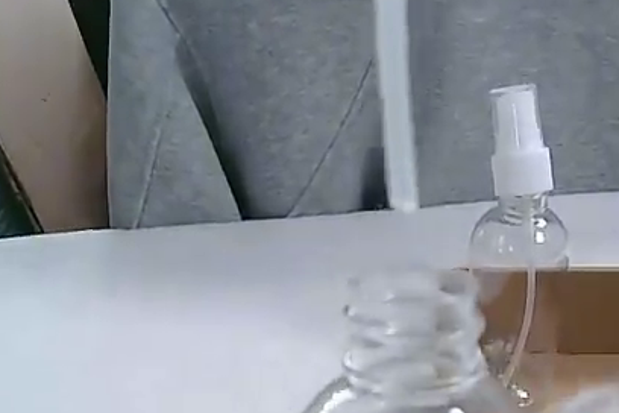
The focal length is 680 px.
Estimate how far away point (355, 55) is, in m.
0.438
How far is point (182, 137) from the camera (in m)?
0.475
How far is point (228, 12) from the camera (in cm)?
42.9
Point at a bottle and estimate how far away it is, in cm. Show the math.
Position in the image: (521, 236)
Opposite edges: (471, 249), (566, 249)
Span in the image = 566 - 471 = 95 px
Real span ~ 4.1 cm
Distance = focal length * real span / span in the image = 680 * 4.1 / 95 = 29.3 cm
